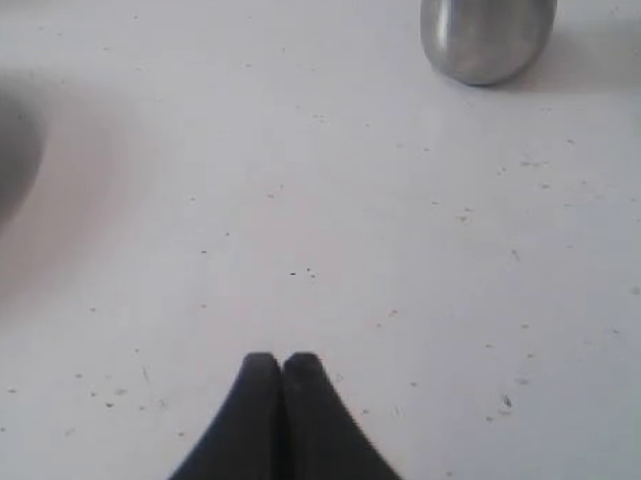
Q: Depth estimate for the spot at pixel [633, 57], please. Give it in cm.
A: 44.9 cm
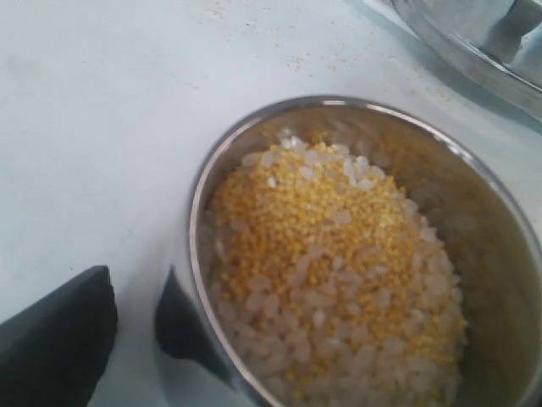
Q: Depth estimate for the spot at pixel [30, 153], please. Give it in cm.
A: 15.7 cm
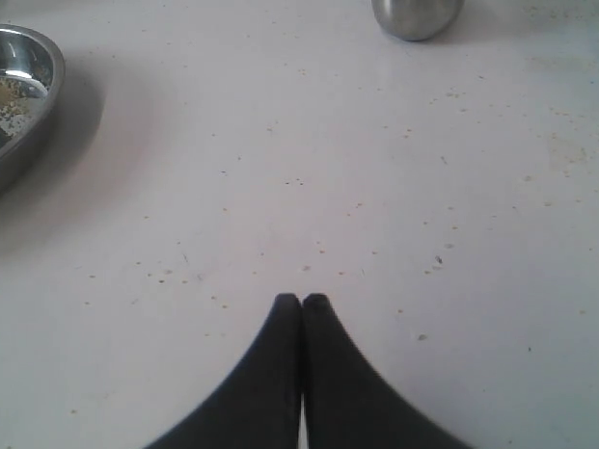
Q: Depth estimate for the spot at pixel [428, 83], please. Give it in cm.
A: 31.8 cm
